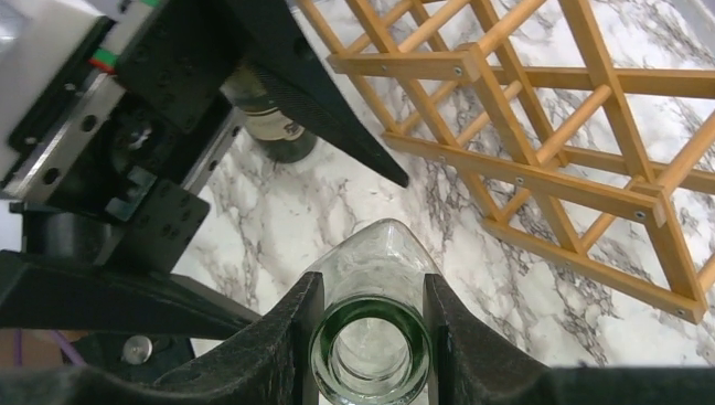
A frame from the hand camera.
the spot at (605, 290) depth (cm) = 48.6
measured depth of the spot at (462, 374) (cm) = 7.2
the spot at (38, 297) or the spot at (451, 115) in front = spot at (38, 297)
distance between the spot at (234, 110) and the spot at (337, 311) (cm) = 13.9
